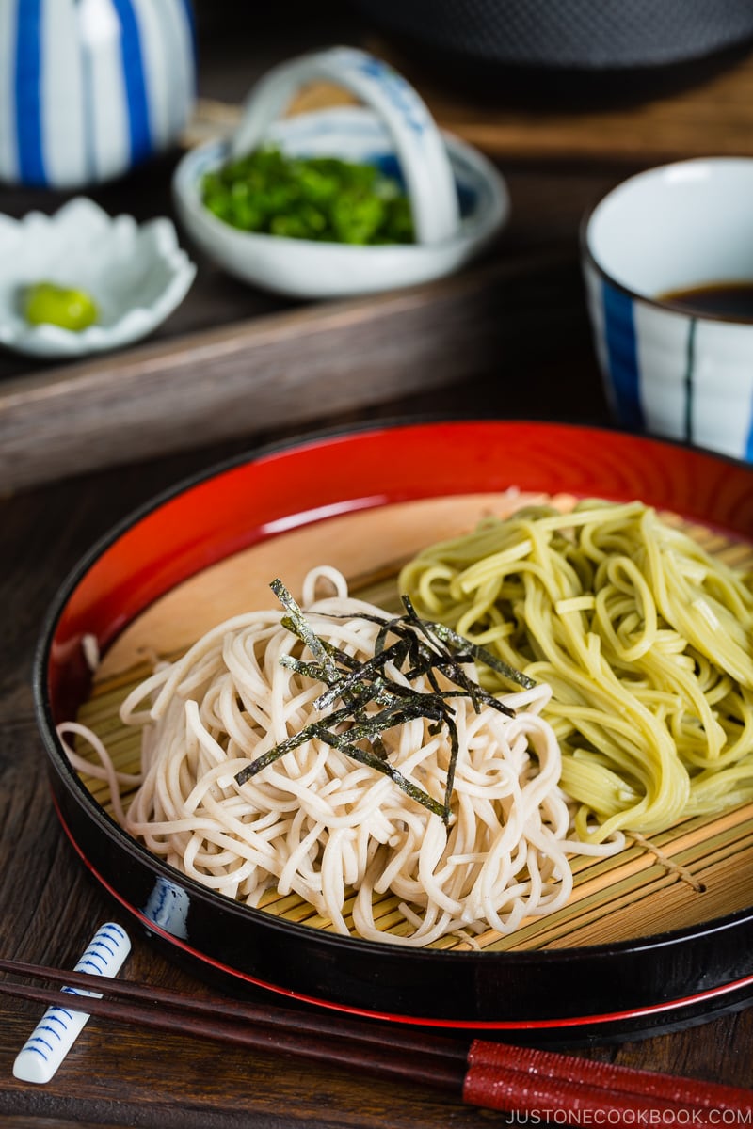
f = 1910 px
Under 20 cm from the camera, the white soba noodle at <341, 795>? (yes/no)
No
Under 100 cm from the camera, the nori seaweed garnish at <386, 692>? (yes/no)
Yes
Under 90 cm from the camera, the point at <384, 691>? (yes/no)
Yes
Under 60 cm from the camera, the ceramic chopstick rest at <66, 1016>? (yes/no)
Yes
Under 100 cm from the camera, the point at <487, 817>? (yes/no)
Yes
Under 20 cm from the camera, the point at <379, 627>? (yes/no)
No
